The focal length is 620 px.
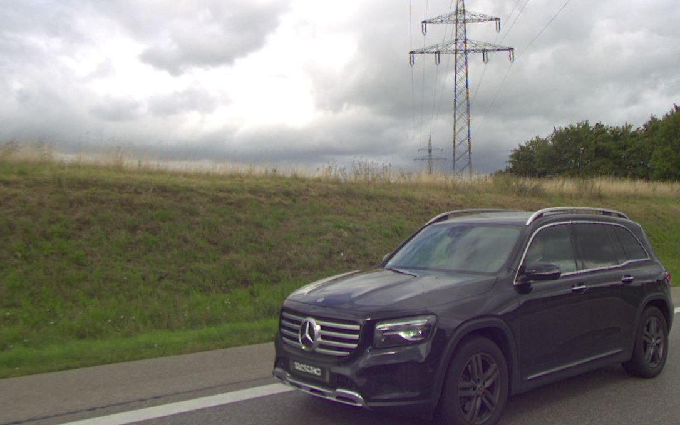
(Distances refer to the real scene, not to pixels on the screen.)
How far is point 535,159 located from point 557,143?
357 inches

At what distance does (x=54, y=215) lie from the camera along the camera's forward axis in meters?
11.1

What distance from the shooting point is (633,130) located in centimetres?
6527

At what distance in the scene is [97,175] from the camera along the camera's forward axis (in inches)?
495

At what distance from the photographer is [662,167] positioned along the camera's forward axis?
5191cm

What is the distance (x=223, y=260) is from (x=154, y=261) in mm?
1310

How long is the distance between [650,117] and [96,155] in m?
57.4

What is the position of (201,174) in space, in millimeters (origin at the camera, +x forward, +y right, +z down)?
(14682, -3256, -845)

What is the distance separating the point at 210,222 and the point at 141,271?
2218 millimetres

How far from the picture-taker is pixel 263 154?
16.2m

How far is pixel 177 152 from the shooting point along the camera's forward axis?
14.8 metres

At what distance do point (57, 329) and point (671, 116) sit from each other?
54684 mm

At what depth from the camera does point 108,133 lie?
1379 centimetres

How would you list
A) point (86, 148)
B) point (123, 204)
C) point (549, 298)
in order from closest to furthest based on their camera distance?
point (549, 298), point (123, 204), point (86, 148)

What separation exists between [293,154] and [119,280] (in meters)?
7.43

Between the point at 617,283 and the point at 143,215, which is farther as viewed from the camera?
the point at 143,215

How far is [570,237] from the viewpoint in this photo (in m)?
5.99

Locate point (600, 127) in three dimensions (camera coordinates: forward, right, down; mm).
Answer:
(63860, 26953, -8459)

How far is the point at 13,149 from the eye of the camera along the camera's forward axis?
12474mm

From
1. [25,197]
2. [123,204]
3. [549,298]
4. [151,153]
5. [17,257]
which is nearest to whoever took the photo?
[549,298]

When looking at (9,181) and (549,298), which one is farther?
(9,181)

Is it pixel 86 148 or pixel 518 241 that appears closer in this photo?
pixel 518 241

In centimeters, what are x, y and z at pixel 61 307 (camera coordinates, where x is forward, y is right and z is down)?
(930, -413, 135)
